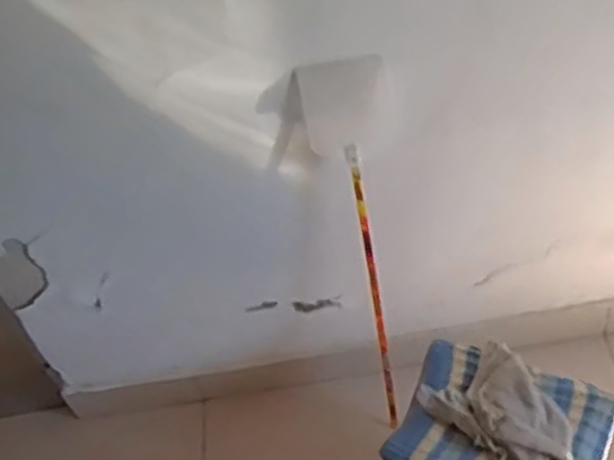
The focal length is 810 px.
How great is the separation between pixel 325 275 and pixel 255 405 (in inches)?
13.21

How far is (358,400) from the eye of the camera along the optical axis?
1443 millimetres

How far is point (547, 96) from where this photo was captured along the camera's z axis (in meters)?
1.13

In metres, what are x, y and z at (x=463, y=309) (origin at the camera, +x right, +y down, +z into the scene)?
(0.282, 0.144, 1.427)

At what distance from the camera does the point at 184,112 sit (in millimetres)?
1119

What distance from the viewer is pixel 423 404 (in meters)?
1.15

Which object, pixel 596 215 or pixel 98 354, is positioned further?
pixel 98 354

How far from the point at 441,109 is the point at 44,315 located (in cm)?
74.8

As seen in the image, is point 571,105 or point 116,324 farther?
point 116,324

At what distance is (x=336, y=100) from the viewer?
110.5cm

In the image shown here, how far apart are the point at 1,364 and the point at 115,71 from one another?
844mm

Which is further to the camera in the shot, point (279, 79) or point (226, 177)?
point (226, 177)

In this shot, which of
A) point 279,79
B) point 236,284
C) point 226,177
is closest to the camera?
point 279,79

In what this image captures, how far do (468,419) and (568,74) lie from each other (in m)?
0.50

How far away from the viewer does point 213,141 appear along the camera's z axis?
1.16 m

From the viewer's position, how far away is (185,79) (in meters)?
1.07

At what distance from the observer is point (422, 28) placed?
1036mm

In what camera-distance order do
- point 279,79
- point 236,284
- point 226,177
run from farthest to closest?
point 236,284
point 226,177
point 279,79

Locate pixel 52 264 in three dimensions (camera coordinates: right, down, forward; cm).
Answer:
(-39.8, 5.8, 130.6)

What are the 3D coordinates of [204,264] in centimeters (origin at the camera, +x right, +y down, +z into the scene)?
(-16.3, 5.9, 133.0)

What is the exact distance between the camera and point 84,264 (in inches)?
51.72

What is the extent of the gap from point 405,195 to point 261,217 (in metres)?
0.23

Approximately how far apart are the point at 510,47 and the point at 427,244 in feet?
1.18
